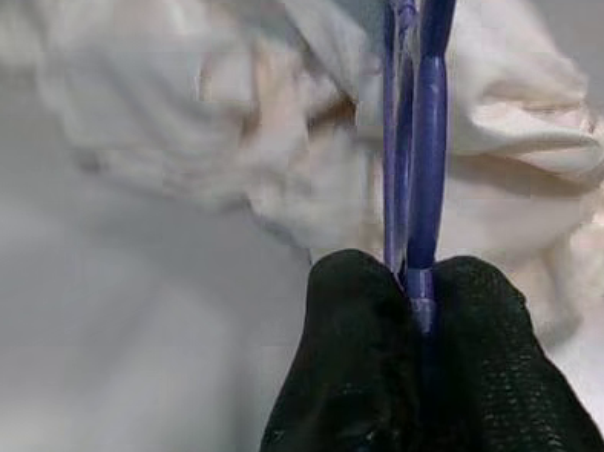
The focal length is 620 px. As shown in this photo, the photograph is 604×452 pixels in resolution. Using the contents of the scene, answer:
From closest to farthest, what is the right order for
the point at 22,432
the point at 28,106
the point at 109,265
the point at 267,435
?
the point at 267,435
the point at 22,432
the point at 109,265
the point at 28,106

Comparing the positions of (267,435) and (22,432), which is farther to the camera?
(22,432)

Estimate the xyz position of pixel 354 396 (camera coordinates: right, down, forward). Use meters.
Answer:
(0.005, 0.017, 0.063)

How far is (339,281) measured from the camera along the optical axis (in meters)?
0.083

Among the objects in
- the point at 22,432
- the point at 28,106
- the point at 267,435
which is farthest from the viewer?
the point at 28,106

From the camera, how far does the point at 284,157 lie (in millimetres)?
281

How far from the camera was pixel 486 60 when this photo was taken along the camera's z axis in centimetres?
21.3

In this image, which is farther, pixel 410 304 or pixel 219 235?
pixel 219 235

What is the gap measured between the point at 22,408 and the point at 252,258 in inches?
4.08

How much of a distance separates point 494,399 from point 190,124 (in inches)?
9.64

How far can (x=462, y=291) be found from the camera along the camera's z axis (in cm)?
7.9

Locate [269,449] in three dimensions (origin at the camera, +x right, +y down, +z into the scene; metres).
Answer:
(-0.003, 0.023, 0.065)

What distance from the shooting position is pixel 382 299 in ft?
0.257

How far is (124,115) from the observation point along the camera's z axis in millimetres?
294

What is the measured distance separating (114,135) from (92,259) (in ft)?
0.206

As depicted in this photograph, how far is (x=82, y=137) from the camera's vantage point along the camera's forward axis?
30.4 cm

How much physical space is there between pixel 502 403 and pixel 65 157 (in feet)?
0.950

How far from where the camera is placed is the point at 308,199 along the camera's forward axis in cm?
27.4

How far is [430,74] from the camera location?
8.5 centimetres

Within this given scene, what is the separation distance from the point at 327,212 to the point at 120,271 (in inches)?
3.50

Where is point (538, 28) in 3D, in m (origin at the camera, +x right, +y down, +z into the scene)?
(0.090, -0.075, 0.229)

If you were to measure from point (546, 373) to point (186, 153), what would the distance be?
0.798ft

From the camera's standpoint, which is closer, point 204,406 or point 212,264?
point 204,406
